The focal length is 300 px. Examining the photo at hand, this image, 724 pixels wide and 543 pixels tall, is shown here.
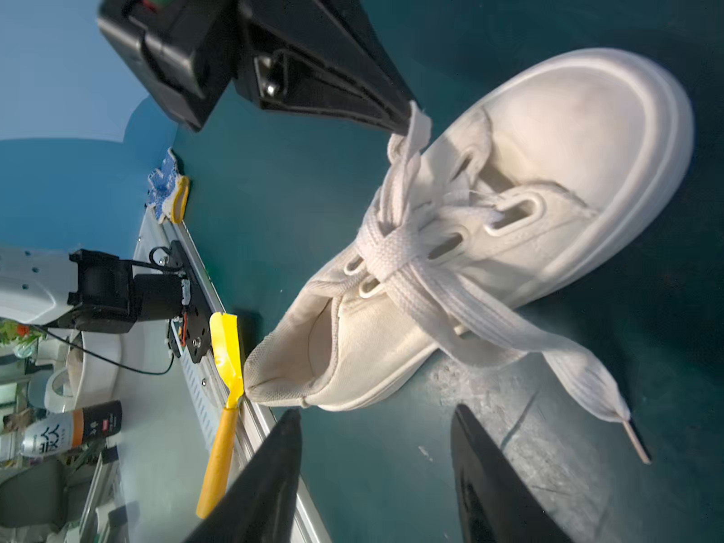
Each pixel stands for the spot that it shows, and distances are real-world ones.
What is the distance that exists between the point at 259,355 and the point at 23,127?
62.4 cm

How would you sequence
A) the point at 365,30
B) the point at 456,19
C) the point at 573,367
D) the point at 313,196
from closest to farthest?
the point at 365,30
the point at 573,367
the point at 456,19
the point at 313,196

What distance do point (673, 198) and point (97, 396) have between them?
0.93 m

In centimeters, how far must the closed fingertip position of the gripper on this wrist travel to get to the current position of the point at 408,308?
4.6

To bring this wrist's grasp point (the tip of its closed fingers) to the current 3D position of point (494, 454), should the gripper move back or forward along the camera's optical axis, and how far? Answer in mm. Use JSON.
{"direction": "back", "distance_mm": 29}

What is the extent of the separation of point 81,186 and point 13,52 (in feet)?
0.67

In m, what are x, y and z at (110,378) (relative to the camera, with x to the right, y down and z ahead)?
(-0.536, 0.211, 0.685)

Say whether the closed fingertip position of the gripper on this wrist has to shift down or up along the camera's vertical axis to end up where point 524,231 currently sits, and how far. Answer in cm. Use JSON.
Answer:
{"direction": "up", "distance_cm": 5.9}

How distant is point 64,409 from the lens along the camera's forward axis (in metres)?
0.71

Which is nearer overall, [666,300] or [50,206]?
[666,300]

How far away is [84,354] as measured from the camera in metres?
0.64

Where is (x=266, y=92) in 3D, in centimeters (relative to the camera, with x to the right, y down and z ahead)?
(-4.4, -7.9, 13.8)

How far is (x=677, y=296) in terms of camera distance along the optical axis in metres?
0.13

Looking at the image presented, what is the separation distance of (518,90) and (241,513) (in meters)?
0.16

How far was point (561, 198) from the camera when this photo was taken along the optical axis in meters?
0.11

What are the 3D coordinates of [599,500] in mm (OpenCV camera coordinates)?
(112, 101, 148)

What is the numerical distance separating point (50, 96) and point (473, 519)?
0.73 meters

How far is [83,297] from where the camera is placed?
0.34 m

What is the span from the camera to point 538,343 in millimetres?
127

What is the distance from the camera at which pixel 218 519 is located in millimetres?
65

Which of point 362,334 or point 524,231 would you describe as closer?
point 524,231

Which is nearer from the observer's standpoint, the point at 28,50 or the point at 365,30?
the point at 365,30

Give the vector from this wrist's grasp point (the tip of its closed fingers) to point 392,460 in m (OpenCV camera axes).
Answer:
(0.021, 0.082, 0.128)

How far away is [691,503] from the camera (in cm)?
12.8

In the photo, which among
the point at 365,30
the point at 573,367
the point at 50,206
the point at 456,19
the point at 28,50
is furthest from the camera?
the point at 50,206

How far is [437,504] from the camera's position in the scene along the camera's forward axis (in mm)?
203

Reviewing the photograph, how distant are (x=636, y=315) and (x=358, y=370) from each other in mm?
133
